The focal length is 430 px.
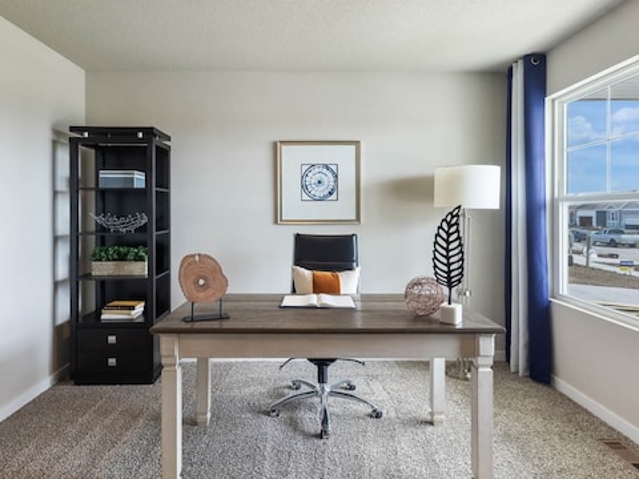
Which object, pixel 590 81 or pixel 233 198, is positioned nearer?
pixel 590 81

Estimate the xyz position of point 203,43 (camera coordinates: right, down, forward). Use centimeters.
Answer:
(-84, -141, 310)

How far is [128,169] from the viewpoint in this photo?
3.58m

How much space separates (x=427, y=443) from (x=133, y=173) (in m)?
2.72

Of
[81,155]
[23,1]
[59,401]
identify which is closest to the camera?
[23,1]

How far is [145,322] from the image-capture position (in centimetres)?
324

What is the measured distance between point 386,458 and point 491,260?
87.0 inches

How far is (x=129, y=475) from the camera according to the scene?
2.08 m

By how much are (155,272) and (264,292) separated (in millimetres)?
957

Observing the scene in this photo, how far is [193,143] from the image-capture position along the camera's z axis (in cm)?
375

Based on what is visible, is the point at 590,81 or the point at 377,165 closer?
the point at 590,81

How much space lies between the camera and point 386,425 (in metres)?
2.62

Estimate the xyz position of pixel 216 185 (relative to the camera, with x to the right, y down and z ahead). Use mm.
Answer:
(-902, -471, 3771)

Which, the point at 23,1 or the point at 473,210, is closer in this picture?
the point at 23,1

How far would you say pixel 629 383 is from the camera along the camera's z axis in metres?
2.55

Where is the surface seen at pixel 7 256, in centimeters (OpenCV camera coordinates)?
(-199, 11, 272)

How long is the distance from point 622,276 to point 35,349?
3.94 metres

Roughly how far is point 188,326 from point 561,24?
2941 mm

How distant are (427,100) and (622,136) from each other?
1.54 meters

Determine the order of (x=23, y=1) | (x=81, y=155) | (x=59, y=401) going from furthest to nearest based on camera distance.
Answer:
(x=81, y=155), (x=59, y=401), (x=23, y=1)

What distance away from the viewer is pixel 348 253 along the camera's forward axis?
3.04 metres

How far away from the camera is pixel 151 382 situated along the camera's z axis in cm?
323

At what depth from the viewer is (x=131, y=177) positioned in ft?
10.7
